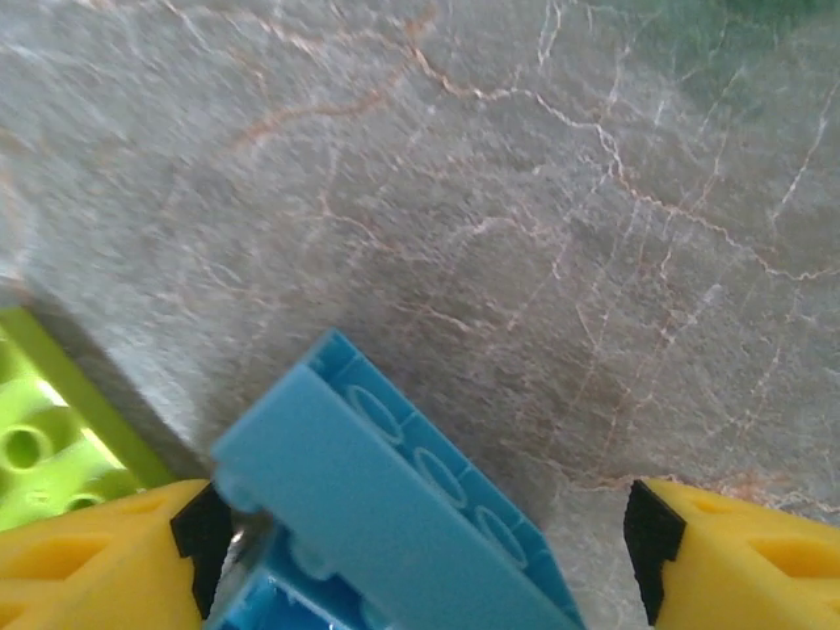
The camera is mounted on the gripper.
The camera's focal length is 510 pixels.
Question: How far is the small blue block @ (395, 538) laterally from where the fingertips are (centimetres)?
Answer: Left by 0.5cm.

